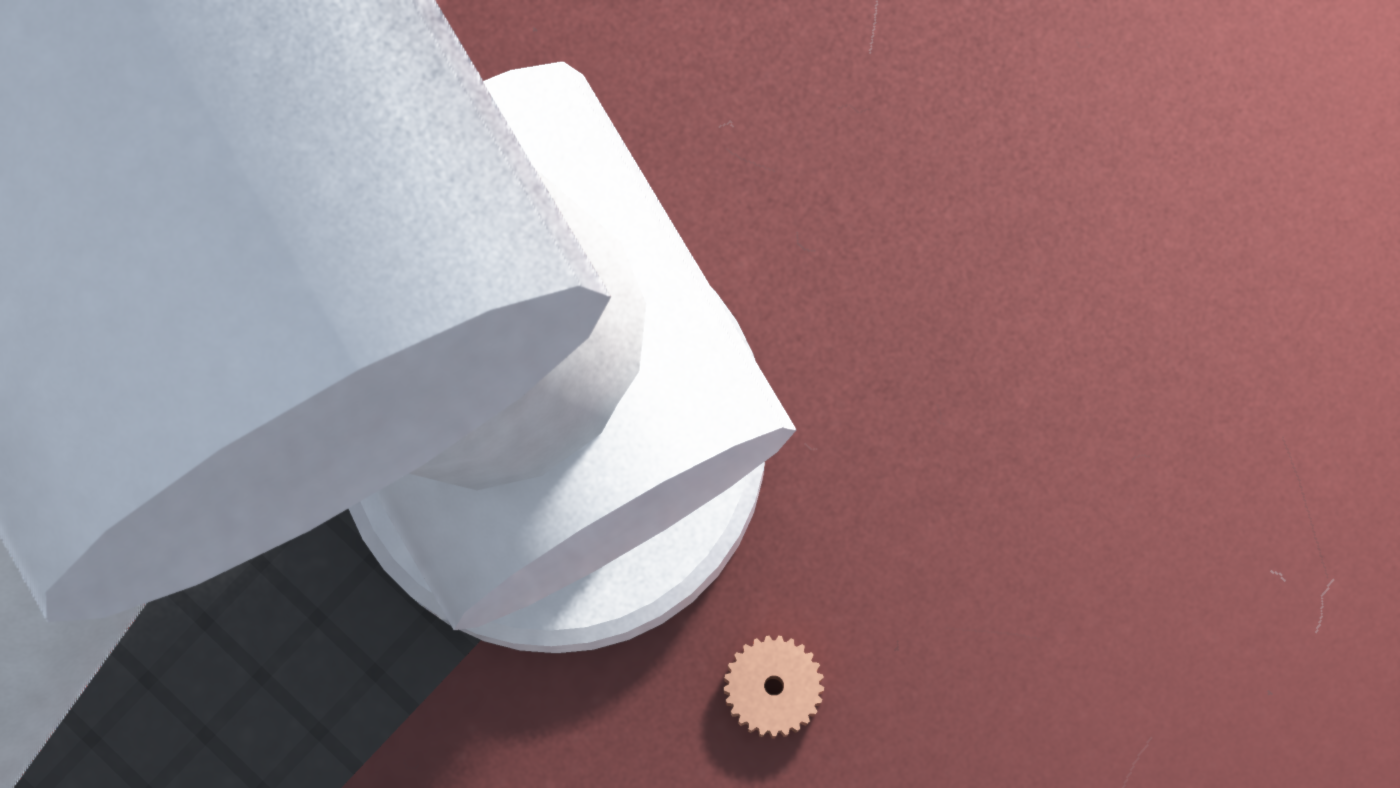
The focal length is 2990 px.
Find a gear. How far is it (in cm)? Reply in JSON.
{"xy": [781, 669], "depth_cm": 83.7}
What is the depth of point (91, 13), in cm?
38.9
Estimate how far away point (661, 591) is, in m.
0.821
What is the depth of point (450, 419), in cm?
44.8
